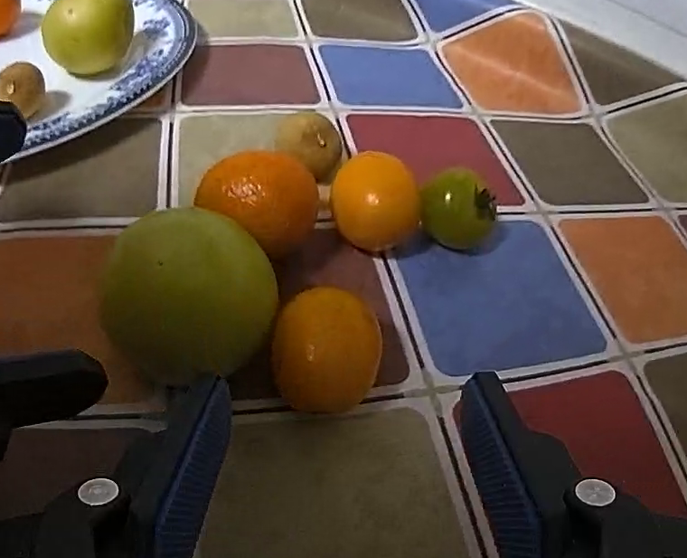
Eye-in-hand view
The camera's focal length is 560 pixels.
- Where along the depth axis is point (532, 463), counting from the camera? Reply in plain English.
- Estimated at 8.8 cm.
- Where along the depth axis is point (278, 24), counting from the camera? Reply in plain English.
- Estimated at 32.1 cm.
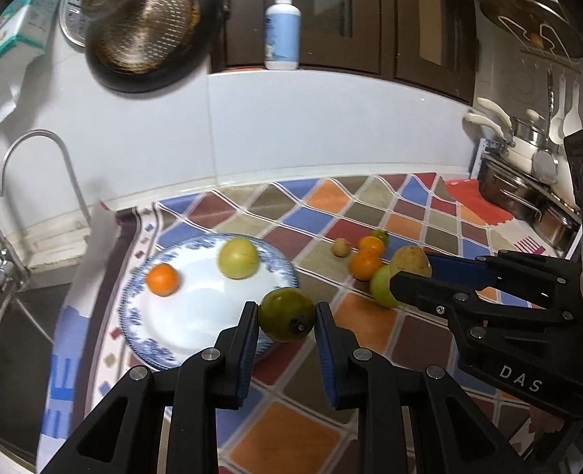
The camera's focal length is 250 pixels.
- Where along the depth axis is point (129, 148), counting from the camera? Reply in plain English.
- Estimated at 33.6 cm.
- Where along the depth axis is point (256, 297), counting from the camera? Reply in plain English.
- Estimated at 27.0 cm.
